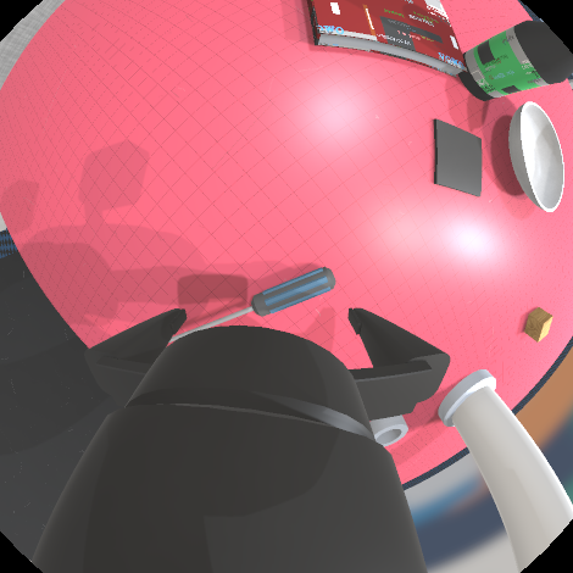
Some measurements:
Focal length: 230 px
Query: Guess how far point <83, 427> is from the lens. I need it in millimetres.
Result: The camera depth at point <83, 427> is 293 millimetres.
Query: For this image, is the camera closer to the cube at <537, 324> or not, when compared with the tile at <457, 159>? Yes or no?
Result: No
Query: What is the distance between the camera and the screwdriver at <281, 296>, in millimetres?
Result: From the lens, the screwdriver at <281, 296> is about 141 millimetres away.
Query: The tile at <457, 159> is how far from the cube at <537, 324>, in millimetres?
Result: distance from the cube at <537, 324> to the tile at <457, 159> is roughly 242 millimetres
